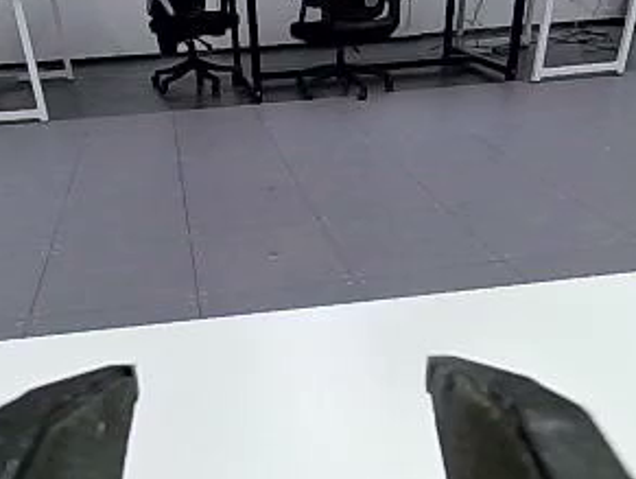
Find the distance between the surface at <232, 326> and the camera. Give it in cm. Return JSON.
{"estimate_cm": 37.5}

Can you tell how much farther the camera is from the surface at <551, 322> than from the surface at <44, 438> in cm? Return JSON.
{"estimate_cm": 30.4}

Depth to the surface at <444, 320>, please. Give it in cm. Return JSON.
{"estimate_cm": 37.9}

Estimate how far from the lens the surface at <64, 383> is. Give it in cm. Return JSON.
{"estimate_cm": 8.4}

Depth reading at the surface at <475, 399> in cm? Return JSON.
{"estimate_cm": 8.0}

